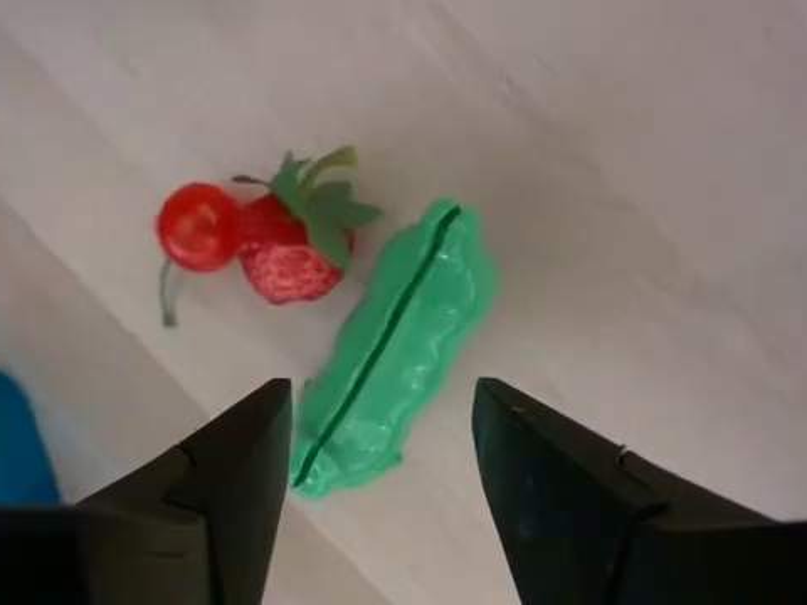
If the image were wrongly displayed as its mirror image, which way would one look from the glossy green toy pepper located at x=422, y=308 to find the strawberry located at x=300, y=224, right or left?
right
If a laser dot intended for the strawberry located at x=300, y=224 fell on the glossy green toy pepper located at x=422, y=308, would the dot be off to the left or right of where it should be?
right
